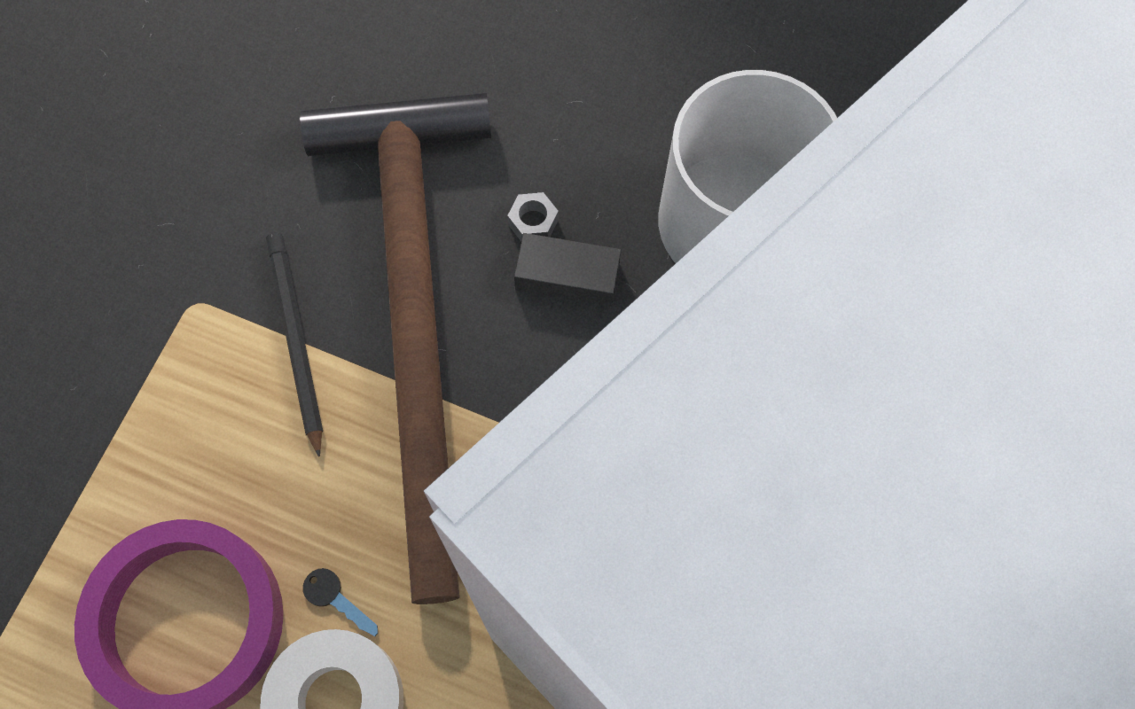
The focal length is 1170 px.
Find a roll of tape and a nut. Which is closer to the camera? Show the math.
Roll of tape: pixel (114, 587), depth: about 60.3 cm
Nut: pixel (533, 205), depth: about 69.0 cm
Comparison: 60.3 < 69.0
Answer: roll of tape
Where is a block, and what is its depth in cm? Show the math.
Position in the image: (567, 269)
Edge pixels: (517, 261), (616, 277)
Span in the image = sqrt((616 - 517)^2 + (277 - 261)^2) = 100 px
True span: about 5.7 cm
Depth = focal length * true span / span in the image = 1170 * 5.7 / 100 = 66.7 cm
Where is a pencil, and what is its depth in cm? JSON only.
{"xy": [295, 339], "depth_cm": 65.6}
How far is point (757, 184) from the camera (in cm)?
70.0
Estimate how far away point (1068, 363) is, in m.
0.326
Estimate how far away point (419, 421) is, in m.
0.624
